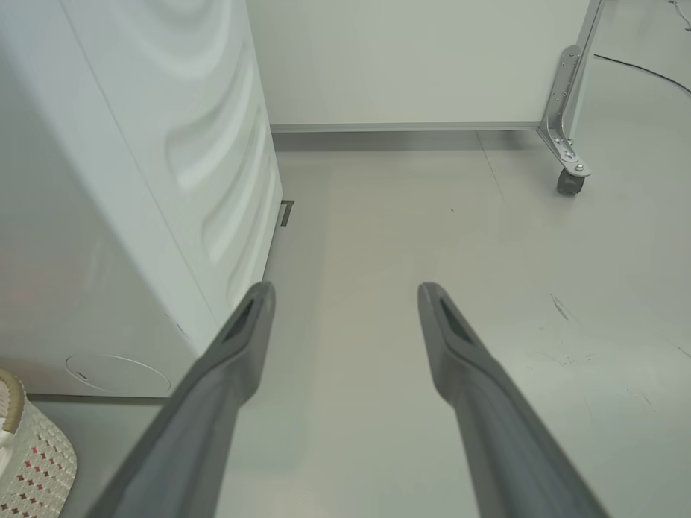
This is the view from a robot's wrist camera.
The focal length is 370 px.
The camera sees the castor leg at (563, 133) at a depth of 82.9 centimeters.
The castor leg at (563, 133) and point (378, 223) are 46.7 centimeters apart.
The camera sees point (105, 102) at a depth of 23.4 centimeters.
